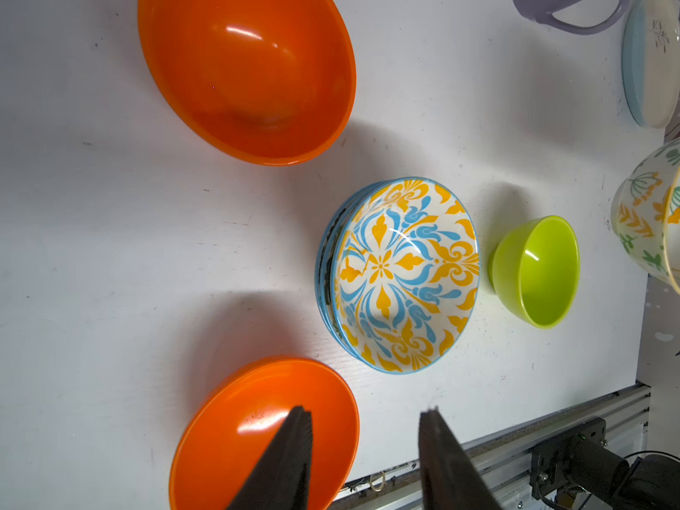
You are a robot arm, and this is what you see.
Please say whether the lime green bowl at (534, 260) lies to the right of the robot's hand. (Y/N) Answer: Y.
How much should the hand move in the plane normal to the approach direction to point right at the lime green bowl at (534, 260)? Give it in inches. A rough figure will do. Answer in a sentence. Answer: It's 8 in right and 3 in down in the gripper's frame.
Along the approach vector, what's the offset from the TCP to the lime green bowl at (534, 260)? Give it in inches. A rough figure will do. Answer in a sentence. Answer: Counting only the direction the gripper points, the lime green bowl at (534, 260) is ahead of the jaw tips by 10 in.
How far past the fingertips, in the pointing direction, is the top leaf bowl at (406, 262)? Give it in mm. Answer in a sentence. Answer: The along-axis distance from the fingertips to the top leaf bowl at (406, 262) works out to 151 mm.
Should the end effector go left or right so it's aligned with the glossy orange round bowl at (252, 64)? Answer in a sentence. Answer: To center on the glossy orange round bowl at (252, 64), the arm must translate left.
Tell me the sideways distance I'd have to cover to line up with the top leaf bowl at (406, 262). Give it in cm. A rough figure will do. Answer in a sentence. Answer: The lateral move that lines the hand up with the top leaf bowl at (406, 262) is 3 cm right.
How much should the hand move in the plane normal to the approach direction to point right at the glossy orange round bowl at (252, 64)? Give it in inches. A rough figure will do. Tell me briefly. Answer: Move the gripper 3 in left and 4 in up.
